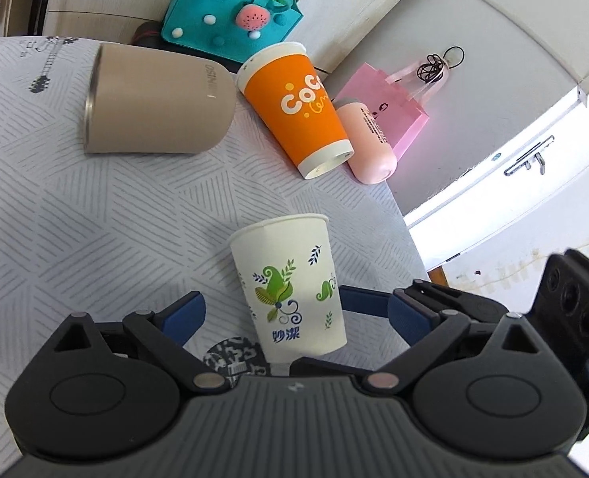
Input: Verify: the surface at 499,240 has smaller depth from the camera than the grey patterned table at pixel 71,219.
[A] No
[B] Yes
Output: A
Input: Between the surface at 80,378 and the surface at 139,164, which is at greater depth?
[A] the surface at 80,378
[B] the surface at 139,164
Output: B
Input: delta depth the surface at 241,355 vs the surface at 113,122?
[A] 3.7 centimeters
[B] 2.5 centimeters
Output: A
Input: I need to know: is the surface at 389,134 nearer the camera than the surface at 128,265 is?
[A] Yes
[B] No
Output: B
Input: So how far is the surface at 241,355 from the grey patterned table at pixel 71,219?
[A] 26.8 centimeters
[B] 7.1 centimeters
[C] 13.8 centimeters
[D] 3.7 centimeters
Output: C
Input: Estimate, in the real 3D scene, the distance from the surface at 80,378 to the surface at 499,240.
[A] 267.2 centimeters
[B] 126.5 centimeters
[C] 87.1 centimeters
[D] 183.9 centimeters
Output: D
